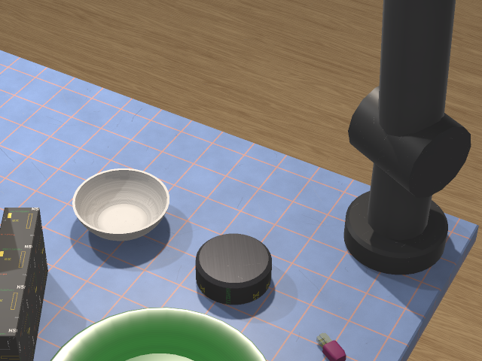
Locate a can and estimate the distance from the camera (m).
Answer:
[233, 268], 1.253 m

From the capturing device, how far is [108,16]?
328.6 cm

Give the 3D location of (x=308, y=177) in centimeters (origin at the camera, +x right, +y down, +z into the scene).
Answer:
(8.4, -0.4, 142.2)

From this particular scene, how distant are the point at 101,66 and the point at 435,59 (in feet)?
6.805

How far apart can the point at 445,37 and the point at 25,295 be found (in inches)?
19.21

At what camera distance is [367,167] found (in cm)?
281.0

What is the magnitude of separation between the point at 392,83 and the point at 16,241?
42.1cm

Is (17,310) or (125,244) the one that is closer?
(17,310)

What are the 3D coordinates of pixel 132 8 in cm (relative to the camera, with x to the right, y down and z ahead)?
(-31.7, -50.1, 332.0)

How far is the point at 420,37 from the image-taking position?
3.601 ft

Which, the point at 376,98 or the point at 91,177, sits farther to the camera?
the point at 91,177

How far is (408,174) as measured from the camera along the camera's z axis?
1.186 meters

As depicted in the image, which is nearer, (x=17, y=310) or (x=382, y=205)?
(x=17, y=310)

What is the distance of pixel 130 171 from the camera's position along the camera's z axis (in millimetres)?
1369

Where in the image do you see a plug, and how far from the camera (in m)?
(330, 348), 1.198 m

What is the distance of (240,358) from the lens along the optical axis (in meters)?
1.186

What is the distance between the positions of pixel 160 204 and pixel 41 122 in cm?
24.1

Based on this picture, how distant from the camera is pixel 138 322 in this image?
1219 millimetres

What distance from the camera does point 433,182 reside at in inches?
48.09
